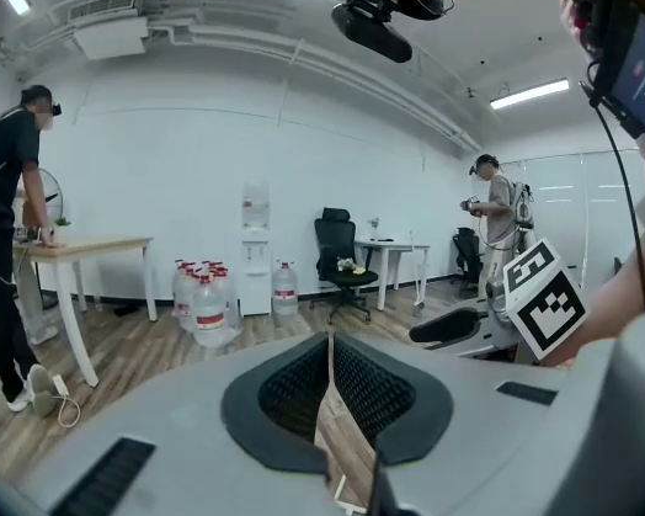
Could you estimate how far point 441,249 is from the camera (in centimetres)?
313.5

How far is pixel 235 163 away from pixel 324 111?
1296 millimetres

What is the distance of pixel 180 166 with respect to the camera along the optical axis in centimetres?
143.1

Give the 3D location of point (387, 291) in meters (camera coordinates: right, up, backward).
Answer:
(0.944, -0.497, -2.628)

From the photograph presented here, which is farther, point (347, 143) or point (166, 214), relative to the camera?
point (347, 143)

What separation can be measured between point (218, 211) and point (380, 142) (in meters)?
2.327

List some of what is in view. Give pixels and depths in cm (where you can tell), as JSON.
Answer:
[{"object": "black wheeled office chair", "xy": [339, 256], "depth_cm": 205.4}, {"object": "white desk", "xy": [396, 251]}, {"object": "white water dispenser", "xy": [255, 249]}]

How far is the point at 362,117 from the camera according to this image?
84.51 inches

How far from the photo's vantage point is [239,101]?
5.015ft

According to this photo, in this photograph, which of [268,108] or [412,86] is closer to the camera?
[268,108]

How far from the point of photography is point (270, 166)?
1.787 m

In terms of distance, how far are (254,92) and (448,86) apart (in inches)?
125.34

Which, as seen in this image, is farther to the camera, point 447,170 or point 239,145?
point 447,170

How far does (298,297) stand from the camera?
7.031 feet

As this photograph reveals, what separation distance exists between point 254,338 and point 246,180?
1.363 m

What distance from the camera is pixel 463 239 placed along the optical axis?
2.171 m

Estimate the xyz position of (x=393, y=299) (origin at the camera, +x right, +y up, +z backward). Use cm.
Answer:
(90.8, -55.1, -229.3)

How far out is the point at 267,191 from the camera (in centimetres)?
167.2
